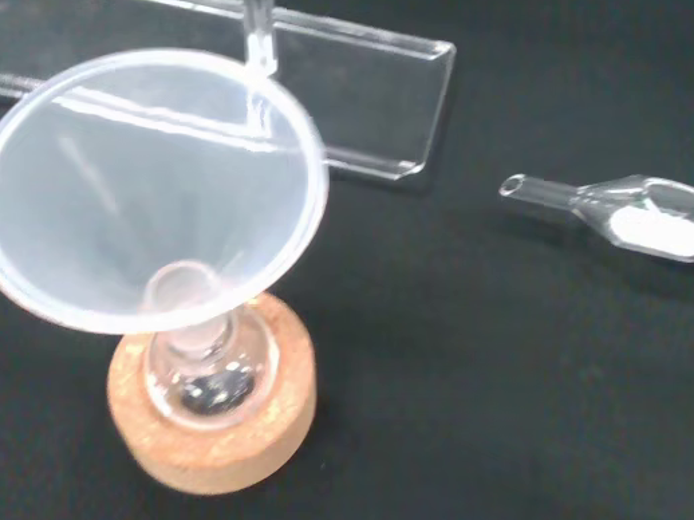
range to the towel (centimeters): not visible
point (326, 217) distance from viewpoint (centimeters): 40.4
can see the weighing funnel: yes
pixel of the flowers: not in frame
